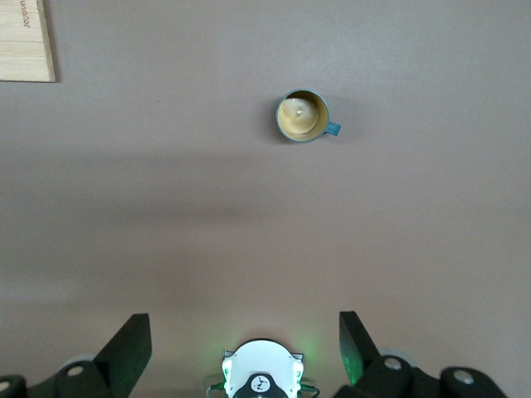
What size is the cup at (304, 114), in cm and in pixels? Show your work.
Physical span: about 9.1 cm
Edges: (276, 121), (328, 109)
Span in pixels = sqrt((328 - 276)^2 + (121 - 109)^2) = 53 px
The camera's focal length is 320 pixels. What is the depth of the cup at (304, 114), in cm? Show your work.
Distance from the camera = focal length * physical span / span in pixels = 320 * 9.1 / 53 = 54.9 cm
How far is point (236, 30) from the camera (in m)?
0.55
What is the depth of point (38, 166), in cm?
62.5
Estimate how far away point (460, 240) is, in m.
0.64
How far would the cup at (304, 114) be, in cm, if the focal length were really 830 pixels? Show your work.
Distance from the camera = focal length * physical span / span in pixels = 830 * 9.1 / 53 = 142.5 cm
